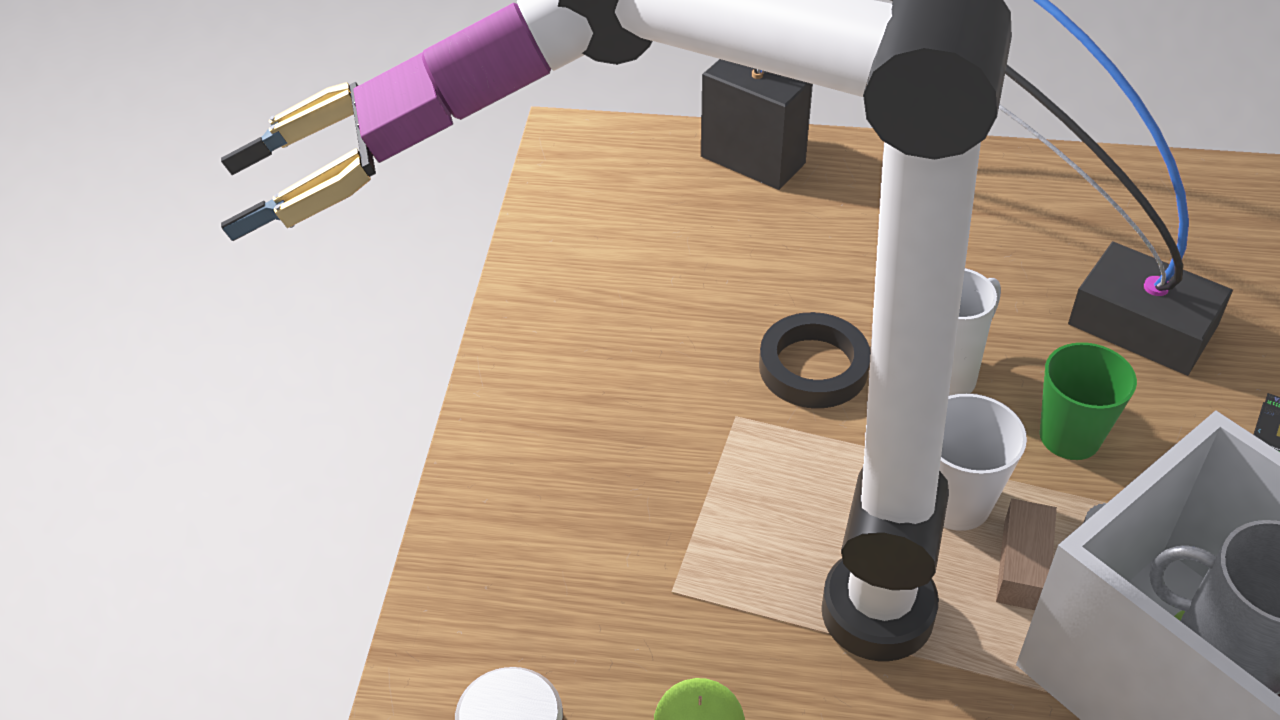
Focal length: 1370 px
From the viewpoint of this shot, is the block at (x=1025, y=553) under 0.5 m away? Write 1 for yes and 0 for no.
0
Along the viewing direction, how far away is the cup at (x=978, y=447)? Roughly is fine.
Approximately 1.2 m.
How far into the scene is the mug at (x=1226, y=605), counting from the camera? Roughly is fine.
Approximately 1.0 m.
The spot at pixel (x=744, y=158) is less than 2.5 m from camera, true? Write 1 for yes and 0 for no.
1
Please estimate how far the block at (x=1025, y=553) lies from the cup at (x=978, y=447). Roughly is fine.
Approximately 0.1 m.
